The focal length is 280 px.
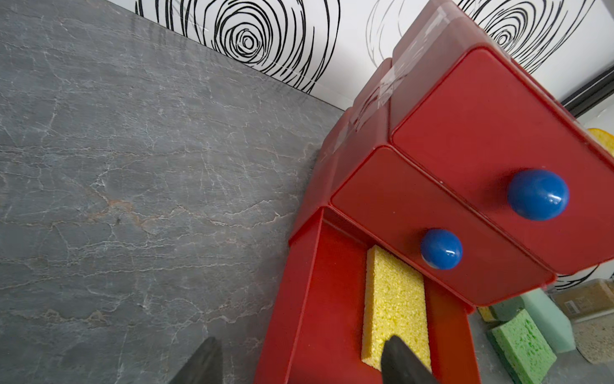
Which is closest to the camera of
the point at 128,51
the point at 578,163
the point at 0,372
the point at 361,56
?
the point at 0,372

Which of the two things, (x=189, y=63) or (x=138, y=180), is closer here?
(x=138, y=180)

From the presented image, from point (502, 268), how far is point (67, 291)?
32.6 centimetres

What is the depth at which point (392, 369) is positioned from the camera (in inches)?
3.34

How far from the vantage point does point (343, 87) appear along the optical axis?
579mm

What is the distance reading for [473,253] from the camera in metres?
0.24

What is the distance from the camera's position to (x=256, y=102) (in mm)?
409

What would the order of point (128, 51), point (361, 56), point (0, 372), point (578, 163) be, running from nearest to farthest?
point (0, 372), point (578, 163), point (128, 51), point (361, 56)

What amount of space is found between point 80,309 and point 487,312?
1.568 ft

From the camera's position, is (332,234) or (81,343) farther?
(332,234)

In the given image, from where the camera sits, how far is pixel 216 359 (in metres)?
0.09

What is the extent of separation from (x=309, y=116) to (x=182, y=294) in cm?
33.4

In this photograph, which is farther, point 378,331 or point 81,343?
point 378,331

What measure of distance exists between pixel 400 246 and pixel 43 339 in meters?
0.26

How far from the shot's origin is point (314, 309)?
0.884 feet

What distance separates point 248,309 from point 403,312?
0.17 m

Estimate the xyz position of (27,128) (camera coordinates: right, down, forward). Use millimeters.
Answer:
(-224, -48, 219)

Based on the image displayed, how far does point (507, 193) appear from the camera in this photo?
19.7cm

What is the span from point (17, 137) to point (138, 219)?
0.349 feet

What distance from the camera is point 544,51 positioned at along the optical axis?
61.5 centimetres

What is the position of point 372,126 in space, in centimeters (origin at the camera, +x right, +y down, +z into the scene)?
(5.4, -5.0, 23.1)

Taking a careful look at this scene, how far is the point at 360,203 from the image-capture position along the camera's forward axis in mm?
235

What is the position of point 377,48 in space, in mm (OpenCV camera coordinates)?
(133, -256, 535)
